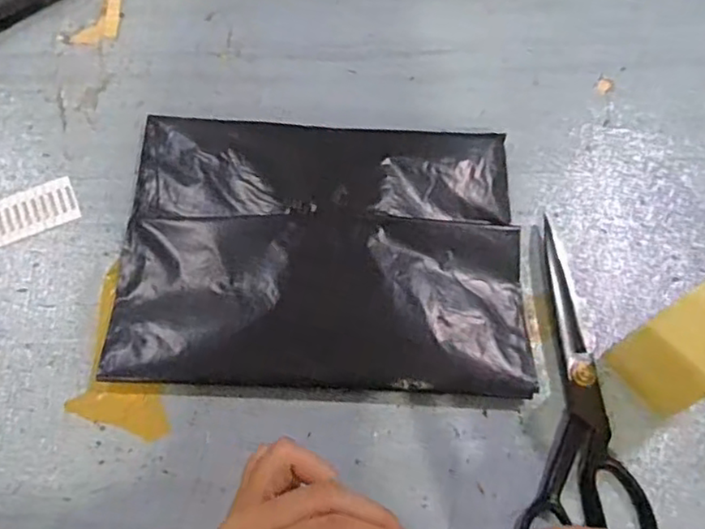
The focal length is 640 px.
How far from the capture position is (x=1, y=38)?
517mm

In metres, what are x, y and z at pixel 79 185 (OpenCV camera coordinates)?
(-0.203, -0.059, 0.469)

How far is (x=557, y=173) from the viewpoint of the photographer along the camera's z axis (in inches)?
19.30

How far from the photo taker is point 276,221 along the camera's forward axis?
443 millimetres

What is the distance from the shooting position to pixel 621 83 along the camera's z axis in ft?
1.734

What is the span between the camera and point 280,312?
424mm

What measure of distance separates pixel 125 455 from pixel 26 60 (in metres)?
0.334

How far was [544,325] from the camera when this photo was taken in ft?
1.448

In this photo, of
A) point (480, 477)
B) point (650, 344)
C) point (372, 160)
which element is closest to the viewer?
point (650, 344)

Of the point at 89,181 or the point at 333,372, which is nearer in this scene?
the point at 333,372

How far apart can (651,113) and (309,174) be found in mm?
286

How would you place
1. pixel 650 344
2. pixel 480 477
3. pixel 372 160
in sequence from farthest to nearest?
1. pixel 372 160
2. pixel 480 477
3. pixel 650 344

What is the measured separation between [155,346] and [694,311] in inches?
12.76

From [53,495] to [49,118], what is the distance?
0.931 ft

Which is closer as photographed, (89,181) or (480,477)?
(480,477)

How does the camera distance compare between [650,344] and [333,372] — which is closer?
[650,344]

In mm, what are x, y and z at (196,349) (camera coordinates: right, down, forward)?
(-103, 56, 418)

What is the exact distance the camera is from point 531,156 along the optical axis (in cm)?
49.4

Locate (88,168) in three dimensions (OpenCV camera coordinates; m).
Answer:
(-0.199, -0.073, 0.476)

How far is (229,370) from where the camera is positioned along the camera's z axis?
41.7cm

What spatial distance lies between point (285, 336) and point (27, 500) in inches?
7.26

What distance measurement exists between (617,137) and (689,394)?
236 millimetres

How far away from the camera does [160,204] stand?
0.454 metres
